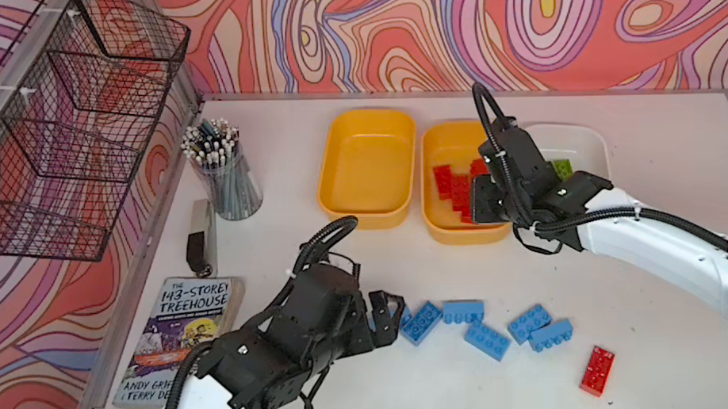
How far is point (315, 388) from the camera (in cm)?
68.1
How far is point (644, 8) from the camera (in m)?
1.136
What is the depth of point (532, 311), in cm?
91.3
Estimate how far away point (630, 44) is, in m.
1.203
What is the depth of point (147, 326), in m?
0.892
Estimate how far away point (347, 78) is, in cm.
125.6
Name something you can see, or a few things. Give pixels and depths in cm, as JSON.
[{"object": "cup of pencils", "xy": [212, 148], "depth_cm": 91.5}]
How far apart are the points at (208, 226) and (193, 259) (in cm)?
9.4
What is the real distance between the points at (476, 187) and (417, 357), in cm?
29.5
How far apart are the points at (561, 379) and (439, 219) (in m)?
0.338
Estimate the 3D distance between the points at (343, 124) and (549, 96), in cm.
45.7
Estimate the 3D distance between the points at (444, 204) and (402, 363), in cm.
28.9
